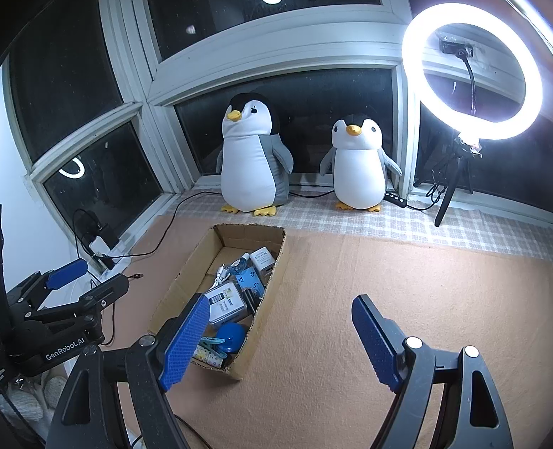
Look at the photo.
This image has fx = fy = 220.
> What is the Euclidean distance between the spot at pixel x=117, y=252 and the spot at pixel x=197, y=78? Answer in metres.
0.512 m
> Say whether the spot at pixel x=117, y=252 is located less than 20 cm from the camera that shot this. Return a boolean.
False
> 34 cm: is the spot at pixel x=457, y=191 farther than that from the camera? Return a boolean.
True
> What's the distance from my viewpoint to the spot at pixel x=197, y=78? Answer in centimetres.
44.8 cm
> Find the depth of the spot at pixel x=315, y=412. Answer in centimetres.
20.4 cm
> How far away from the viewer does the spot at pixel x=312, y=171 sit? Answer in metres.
0.607 m
